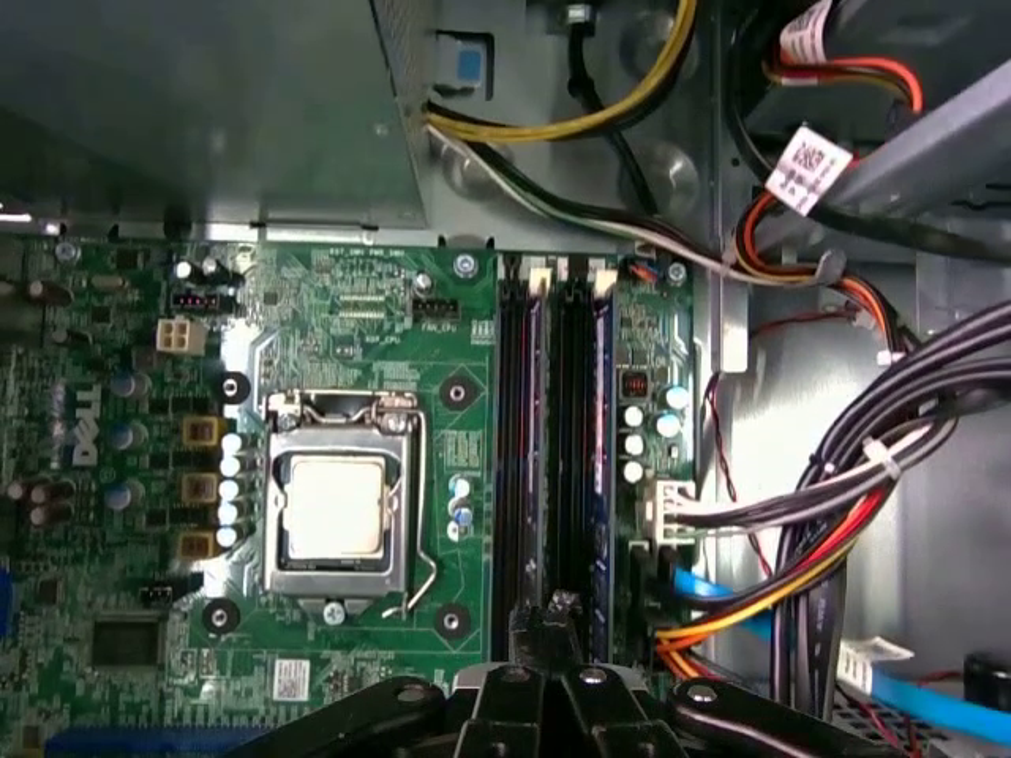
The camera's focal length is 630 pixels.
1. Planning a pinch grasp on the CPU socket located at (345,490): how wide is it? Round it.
approx. 5 centimeters
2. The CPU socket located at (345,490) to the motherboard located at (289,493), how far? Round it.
approx. 2 centimeters
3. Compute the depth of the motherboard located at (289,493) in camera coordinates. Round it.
approx. 20 centimeters
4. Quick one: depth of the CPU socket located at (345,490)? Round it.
approx. 20 centimeters
